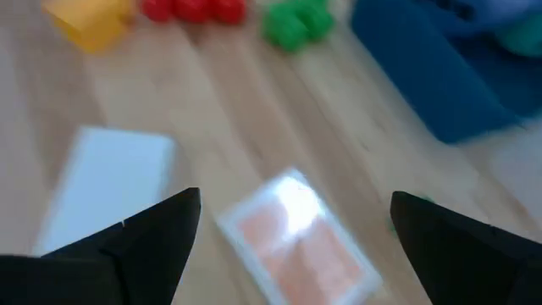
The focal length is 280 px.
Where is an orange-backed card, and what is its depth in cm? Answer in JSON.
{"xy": [307, 263], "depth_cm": 17.8}
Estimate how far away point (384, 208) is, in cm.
21.9
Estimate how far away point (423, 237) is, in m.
0.088
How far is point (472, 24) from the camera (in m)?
0.250
